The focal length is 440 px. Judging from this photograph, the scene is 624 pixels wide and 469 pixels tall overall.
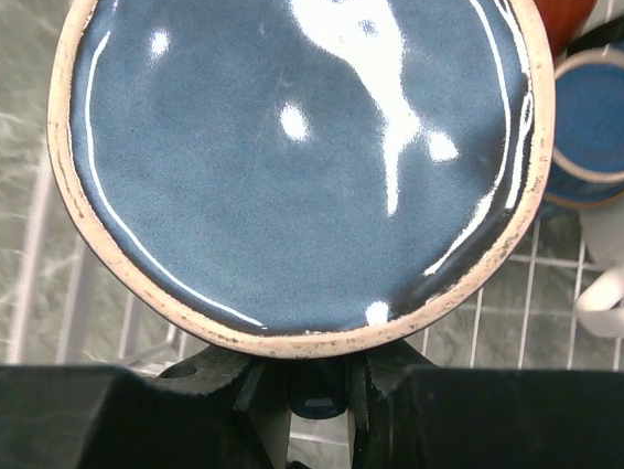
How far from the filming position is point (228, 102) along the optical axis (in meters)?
0.082

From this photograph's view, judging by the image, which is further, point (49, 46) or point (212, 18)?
point (49, 46)

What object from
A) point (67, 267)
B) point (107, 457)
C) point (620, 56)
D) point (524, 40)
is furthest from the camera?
point (67, 267)

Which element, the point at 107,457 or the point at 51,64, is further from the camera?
the point at 51,64

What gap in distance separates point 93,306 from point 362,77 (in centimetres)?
27.7

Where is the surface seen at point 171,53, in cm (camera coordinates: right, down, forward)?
(-2.7, -3.4, 8.3)

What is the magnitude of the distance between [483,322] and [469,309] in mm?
13

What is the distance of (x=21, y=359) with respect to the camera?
29.7cm

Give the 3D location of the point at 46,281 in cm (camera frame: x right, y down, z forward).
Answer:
(-17.9, 3.2, 30.0)

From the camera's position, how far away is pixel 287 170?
3.17 inches

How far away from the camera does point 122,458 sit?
0.103 ft

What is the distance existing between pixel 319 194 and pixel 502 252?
34 mm

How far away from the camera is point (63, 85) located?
84 mm

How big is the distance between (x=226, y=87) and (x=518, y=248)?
248mm

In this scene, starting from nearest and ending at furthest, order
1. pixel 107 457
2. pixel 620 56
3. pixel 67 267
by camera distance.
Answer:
1. pixel 107 457
2. pixel 620 56
3. pixel 67 267

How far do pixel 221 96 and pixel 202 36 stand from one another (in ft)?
0.040

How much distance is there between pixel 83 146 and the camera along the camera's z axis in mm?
83

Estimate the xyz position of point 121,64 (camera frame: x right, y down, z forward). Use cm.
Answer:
(-3.6, -3.2, 8.4)

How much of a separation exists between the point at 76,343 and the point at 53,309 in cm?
2.8

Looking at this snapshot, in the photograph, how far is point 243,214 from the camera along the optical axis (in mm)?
81

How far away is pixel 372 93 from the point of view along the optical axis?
7.9cm

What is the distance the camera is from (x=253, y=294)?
80 millimetres
